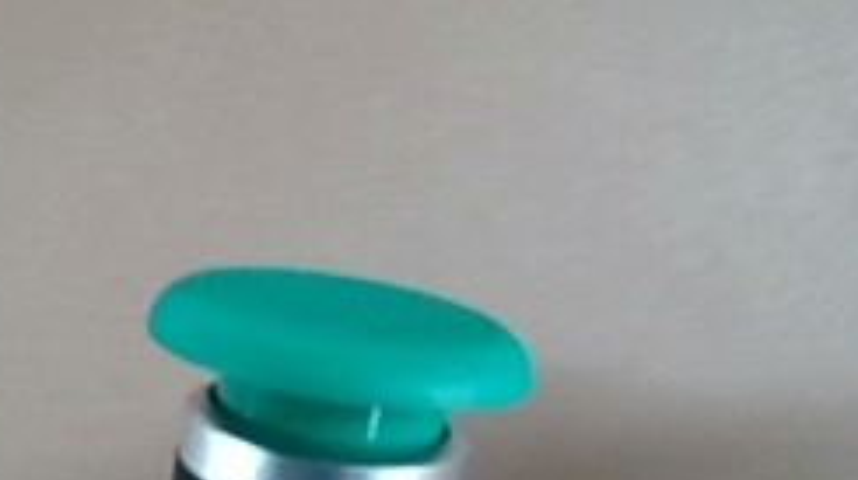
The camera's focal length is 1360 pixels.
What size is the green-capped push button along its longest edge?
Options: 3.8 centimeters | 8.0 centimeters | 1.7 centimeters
3.8 centimeters
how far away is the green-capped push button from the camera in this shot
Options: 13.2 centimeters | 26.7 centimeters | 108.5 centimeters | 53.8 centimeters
13.2 centimeters
